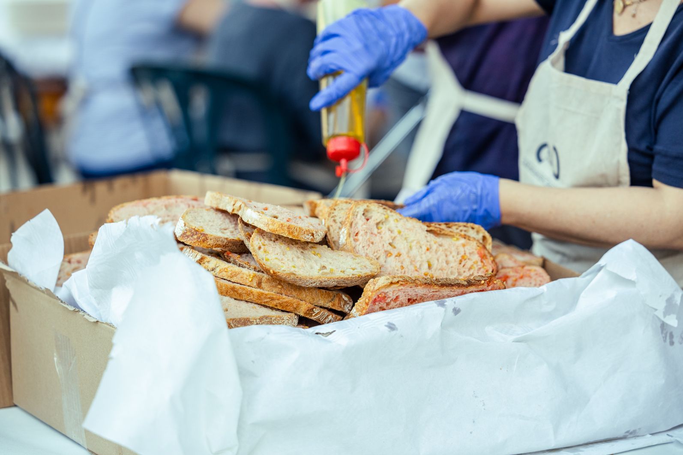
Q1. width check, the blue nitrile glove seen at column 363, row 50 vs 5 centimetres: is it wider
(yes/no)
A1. yes

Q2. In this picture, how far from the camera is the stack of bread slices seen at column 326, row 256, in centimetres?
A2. 95.3 centimetres

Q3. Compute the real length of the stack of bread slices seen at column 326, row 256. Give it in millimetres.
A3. 460 millimetres

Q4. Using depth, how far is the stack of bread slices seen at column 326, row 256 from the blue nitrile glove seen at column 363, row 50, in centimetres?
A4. 30.8 centimetres

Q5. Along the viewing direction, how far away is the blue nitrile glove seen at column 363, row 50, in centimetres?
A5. 113.6 centimetres

